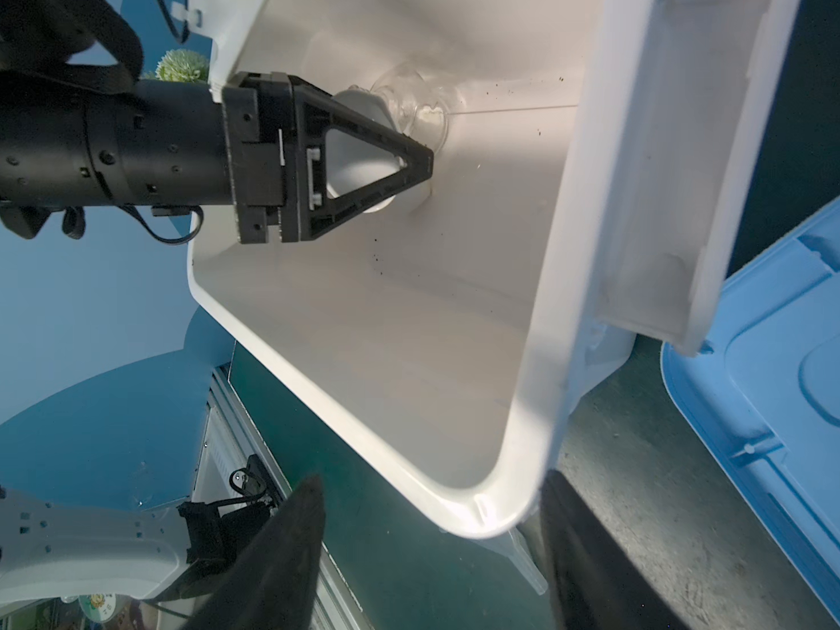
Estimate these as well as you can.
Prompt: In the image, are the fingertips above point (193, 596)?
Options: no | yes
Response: yes

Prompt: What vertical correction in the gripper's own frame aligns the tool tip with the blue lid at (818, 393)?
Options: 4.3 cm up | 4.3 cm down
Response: 4.3 cm down

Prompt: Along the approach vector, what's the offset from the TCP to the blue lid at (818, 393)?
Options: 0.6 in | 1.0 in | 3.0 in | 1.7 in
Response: 3.0 in

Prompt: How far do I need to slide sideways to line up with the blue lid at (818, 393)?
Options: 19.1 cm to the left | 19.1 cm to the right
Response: 19.1 cm to the right

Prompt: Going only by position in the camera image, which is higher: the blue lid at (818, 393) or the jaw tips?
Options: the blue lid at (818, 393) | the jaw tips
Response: the blue lid at (818, 393)

